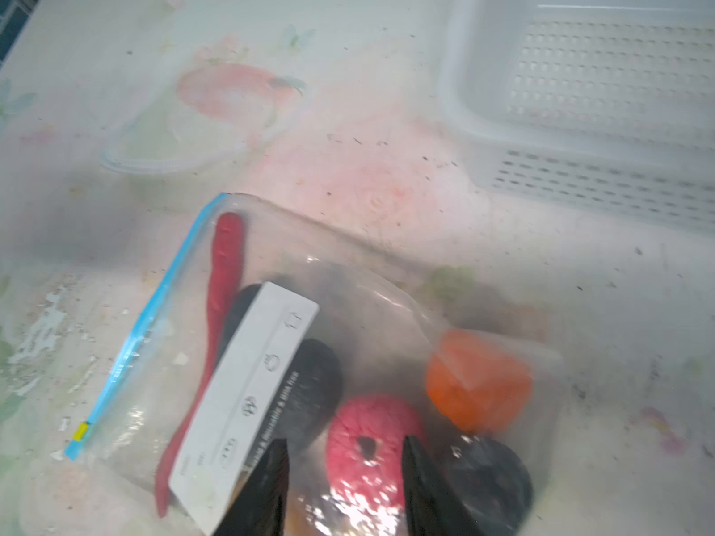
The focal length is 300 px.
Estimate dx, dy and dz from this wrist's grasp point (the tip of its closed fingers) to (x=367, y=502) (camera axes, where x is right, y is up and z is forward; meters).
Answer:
(0.011, -0.067, 0.070)

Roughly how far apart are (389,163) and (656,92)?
221mm

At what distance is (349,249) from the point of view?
27.3 cm

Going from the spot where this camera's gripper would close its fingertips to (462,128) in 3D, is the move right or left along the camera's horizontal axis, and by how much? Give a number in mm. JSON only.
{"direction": "right", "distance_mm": 63}

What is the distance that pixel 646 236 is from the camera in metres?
0.239

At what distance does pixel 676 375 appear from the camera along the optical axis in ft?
0.681

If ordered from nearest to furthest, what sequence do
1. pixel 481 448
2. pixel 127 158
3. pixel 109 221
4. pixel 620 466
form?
pixel 481 448 → pixel 620 466 → pixel 109 221 → pixel 127 158

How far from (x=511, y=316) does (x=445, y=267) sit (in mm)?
59

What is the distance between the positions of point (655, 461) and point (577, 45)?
1.042ft

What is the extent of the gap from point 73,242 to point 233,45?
0.297m

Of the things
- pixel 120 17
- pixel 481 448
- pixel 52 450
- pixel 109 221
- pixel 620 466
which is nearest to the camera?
pixel 481 448

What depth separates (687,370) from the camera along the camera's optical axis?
20.7cm

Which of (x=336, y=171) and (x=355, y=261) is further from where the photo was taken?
(x=336, y=171)

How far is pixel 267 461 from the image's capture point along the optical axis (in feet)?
0.259

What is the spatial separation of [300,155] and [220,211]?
100 mm

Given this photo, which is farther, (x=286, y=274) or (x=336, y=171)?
(x=336, y=171)

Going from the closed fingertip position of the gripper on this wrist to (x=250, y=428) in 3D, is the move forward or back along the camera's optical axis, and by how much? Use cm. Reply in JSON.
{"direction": "forward", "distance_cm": 7.9}

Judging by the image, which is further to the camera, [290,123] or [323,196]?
[290,123]

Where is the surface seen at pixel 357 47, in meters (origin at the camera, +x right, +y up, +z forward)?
(-0.001, 0.230, 0.347)

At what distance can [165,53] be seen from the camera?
1.334ft

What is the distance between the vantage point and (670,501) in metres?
0.187

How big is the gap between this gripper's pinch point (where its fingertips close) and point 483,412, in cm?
10.6

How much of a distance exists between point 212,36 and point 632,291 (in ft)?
1.711

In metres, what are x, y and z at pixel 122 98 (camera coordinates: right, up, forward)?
(-0.315, 0.212, 0.395)

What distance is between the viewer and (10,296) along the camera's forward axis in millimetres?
325

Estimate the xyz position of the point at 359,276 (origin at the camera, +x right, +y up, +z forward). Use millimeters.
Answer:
(2, -8, 263)

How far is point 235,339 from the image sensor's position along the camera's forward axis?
0.194 meters
